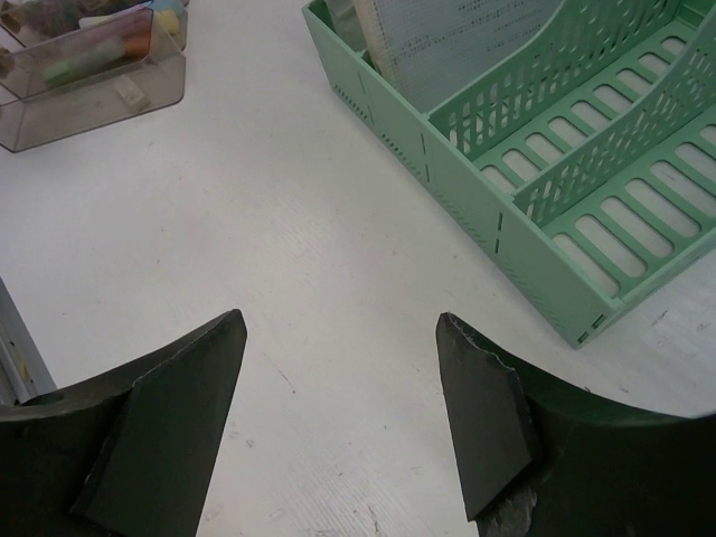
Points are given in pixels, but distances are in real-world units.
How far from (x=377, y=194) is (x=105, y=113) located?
1.146 feet

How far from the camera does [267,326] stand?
34.9cm

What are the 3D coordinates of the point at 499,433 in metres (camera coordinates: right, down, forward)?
(0.029, 0.032, 0.088)

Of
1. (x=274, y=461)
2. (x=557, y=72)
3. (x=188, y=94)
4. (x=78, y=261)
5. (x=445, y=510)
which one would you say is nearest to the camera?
(x=445, y=510)

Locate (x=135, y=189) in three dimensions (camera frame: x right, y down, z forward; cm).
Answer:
(-22.5, -8.6, 44.1)

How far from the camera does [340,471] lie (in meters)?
0.295

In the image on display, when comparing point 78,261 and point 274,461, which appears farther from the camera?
point 78,261

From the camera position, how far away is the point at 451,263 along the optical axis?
0.334m

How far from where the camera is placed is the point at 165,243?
15.96 inches

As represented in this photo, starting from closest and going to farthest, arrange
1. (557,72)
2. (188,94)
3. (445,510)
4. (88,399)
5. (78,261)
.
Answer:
(88,399) < (445,510) < (557,72) < (78,261) < (188,94)

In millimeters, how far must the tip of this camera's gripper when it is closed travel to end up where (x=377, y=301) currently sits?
188

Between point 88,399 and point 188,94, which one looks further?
point 188,94

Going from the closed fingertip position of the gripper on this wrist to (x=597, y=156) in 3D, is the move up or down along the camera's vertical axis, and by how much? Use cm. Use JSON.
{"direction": "up", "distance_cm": 9.2}

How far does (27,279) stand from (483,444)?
0.486 metres

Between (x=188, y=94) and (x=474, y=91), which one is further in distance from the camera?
(x=188, y=94)

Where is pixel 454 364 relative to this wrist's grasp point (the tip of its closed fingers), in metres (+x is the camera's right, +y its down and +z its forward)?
(0.034, 0.009, -0.024)

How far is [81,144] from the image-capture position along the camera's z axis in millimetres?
487

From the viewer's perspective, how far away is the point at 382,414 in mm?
304

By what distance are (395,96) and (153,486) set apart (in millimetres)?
271

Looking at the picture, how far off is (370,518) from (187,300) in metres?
0.227

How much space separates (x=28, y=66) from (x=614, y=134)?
60.8 cm

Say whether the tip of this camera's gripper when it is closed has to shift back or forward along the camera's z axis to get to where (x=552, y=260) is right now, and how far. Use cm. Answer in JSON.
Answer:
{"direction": "forward", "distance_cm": 8.7}

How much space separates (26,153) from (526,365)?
1.991 ft

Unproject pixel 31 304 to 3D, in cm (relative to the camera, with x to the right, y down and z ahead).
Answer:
(-31.3, 2.9, 41.5)

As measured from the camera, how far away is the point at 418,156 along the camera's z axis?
327 mm

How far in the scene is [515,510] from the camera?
0.080 m

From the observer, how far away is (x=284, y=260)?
1.209 feet
